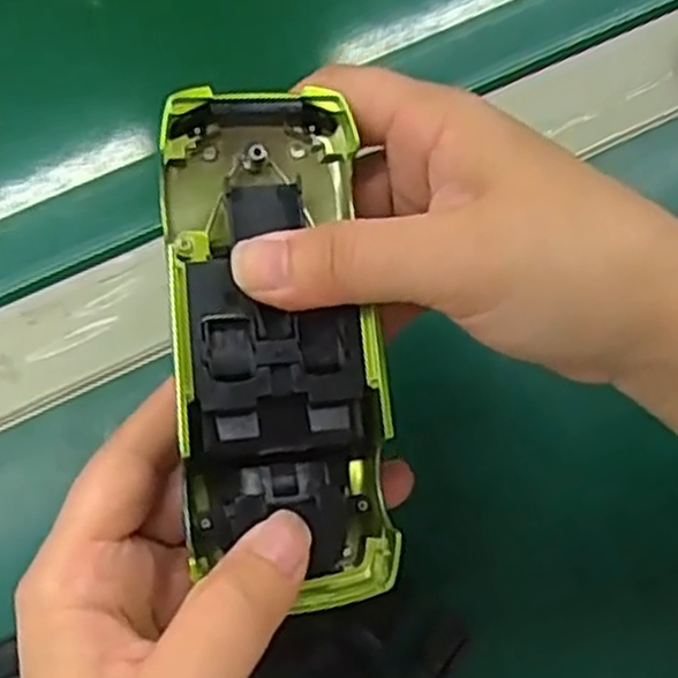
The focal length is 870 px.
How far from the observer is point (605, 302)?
0.202 metres

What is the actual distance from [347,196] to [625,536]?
0.162 meters

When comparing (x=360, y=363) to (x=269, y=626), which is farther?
(x=360, y=363)

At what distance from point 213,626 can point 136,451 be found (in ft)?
0.187

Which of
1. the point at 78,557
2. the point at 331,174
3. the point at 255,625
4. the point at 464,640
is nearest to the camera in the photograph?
the point at 255,625

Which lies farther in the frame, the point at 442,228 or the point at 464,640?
the point at 464,640

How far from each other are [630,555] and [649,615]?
0.075 ft

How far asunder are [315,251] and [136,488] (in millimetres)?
78

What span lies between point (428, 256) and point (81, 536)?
110 mm

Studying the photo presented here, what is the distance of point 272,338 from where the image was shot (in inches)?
8.67

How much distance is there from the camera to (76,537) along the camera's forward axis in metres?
0.217

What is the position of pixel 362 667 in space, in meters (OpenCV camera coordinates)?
(0.008, 0.111, 0.296)

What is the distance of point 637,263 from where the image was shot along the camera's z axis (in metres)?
0.200

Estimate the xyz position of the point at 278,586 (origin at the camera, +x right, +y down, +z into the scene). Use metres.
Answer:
(-0.014, 0.057, 0.202)

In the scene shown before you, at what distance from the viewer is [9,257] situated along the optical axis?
1.135 ft

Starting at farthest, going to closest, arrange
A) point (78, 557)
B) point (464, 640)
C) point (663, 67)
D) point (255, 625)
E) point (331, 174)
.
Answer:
point (663, 67) → point (464, 640) → point (331, 174) → point (78, 557) → point (255, 625)

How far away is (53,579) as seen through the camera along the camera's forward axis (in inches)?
8.34

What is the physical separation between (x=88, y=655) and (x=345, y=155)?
0.467 ft

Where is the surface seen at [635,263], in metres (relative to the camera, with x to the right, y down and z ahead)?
(0.068, -0.017, 0.200)

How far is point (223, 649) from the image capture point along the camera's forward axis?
19.1cm

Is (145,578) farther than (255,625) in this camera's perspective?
Yes

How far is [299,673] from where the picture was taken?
29.3cm

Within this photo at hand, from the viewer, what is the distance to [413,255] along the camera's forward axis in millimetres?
200
